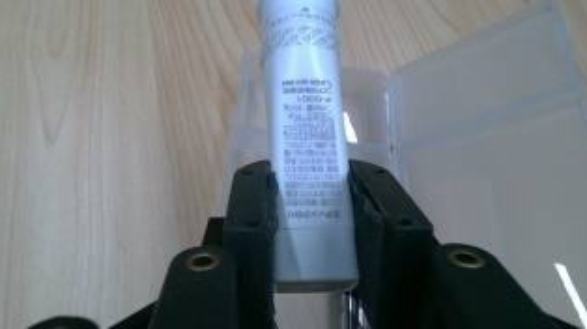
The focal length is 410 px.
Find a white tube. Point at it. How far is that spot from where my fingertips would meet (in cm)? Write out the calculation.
Where the fingertips would meet: at (305, 195), depth ≈ 11.2 cm
White tube: at (298, 4), depth ≈ 9.5 cm
Forward = object depth - fingertip depth = 9.5 - 11.2 = -1.7 cm
Right of the fingertips ≈ -0.3 cm
Down from the fingertips ≈ -4.6 cm
Straight-line distance = √(forward² + right² + down²) = √((-1.7)² + (-0.3)² + (-4.6)²) = 4.9 cm
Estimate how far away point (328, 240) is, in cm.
8.9
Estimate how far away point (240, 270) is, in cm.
7.5
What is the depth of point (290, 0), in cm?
9.6
